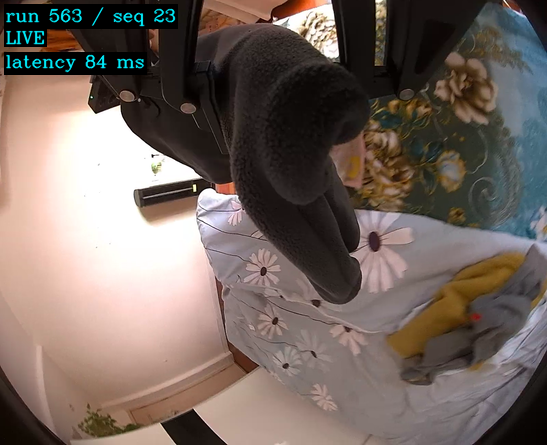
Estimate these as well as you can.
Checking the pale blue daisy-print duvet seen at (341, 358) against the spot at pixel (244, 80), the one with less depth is the spot at pixel (244, 80).
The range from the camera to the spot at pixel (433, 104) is 12.0 inches.
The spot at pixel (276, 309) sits 31.0 inches from the camera.
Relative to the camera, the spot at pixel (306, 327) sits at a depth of 27.6 inches.
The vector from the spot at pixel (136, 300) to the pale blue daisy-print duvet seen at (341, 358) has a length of 71.2 inches.
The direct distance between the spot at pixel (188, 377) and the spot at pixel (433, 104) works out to 130.5 inches.
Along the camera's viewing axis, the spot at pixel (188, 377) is 77.9 inches out.
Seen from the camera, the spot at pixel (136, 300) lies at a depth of 60.4 inches.
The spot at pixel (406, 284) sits 15.5 inches from the camera.
